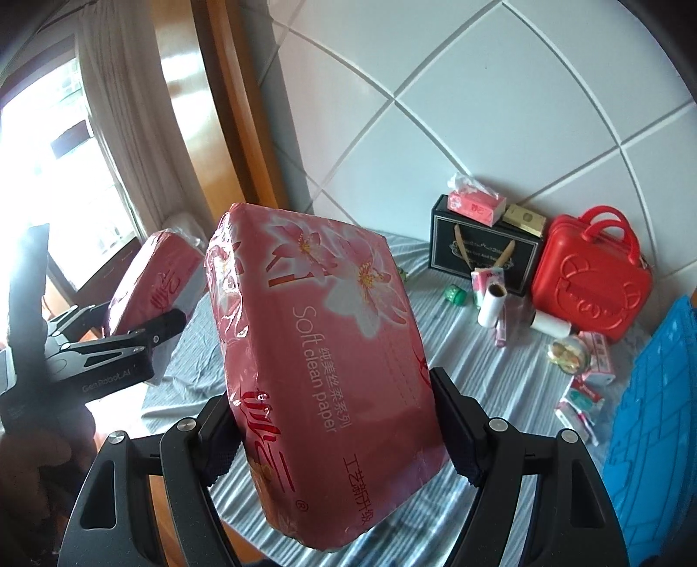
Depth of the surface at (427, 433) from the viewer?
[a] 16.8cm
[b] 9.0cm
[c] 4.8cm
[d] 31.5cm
[b] 9.0cm
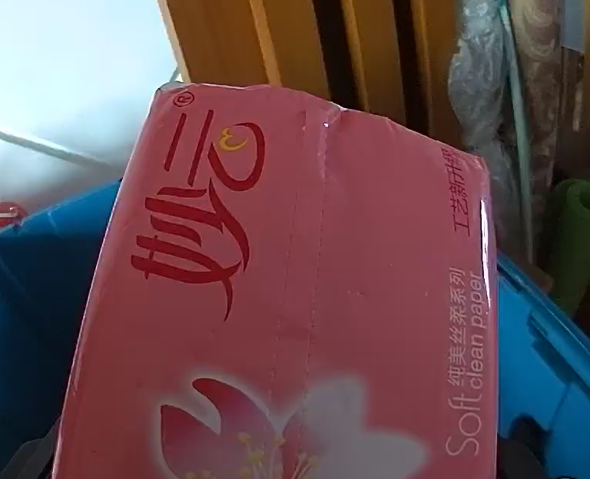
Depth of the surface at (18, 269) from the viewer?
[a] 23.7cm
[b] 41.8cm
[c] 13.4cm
[b] 41.8cm
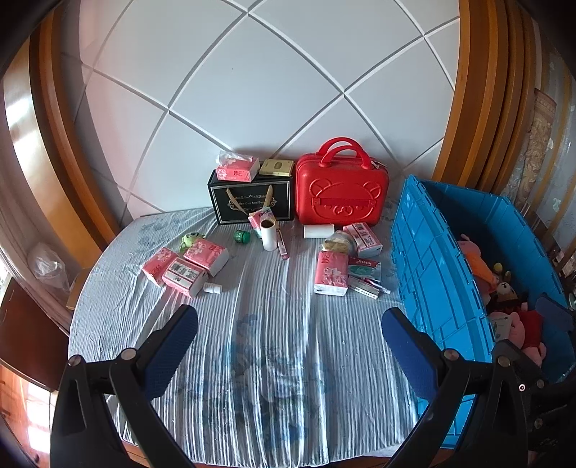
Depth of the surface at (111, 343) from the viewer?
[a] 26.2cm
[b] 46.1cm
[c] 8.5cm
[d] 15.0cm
[b] 46.1cm
